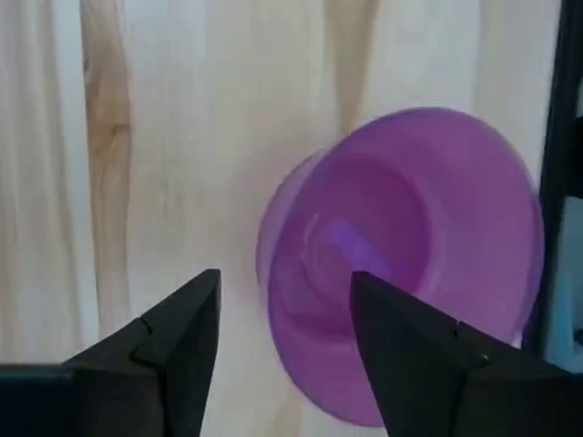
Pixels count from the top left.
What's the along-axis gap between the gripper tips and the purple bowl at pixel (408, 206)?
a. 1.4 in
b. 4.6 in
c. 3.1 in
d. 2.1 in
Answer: c.
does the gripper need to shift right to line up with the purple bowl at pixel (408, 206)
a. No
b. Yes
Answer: b.
